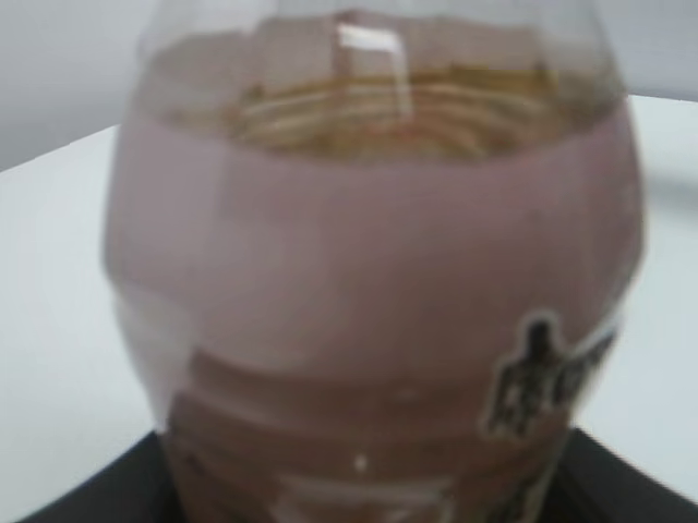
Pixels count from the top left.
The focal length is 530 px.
The depth of the point at x=44, y=315 is 25.9cm.
A straight line from the point at x=98, y=300 to the point at x=44, y=315 would be 2.4cm long.
The point at x=673, y=85 and the point at x=108, y=44 are 51.6cm apart.
As far as I can tell, the point at x=673, y=85 is 48.1cm from the camera.
Depth-wise, the point at x=108, y=44 exceeds the point at x=98, y=300 by 23.8cm.
In camera coordinates, the point at x=84, y=220 has a depth of 32.2cm.
